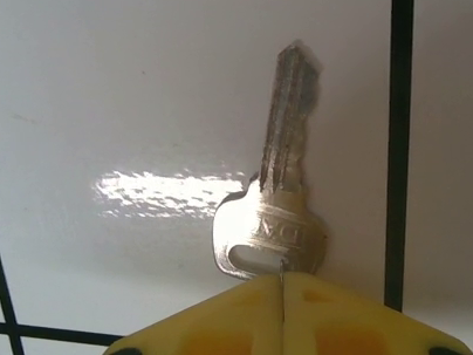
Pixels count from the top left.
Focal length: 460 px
What translation of the gripper, in its own frame, lands the fingertips on the silver key near 281,176? Measure in mm.

left: 0, up: 20 and forward: 14

